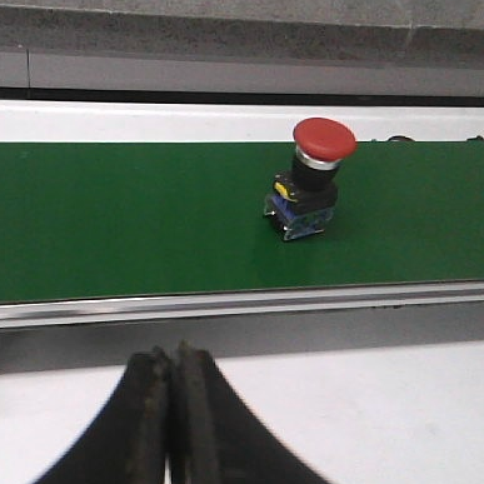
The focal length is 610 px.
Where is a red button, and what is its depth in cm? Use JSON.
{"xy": [324, 140], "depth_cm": 36.4}
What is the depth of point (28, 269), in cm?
36.6
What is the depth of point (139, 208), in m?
0.415
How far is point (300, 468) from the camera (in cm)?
7.7
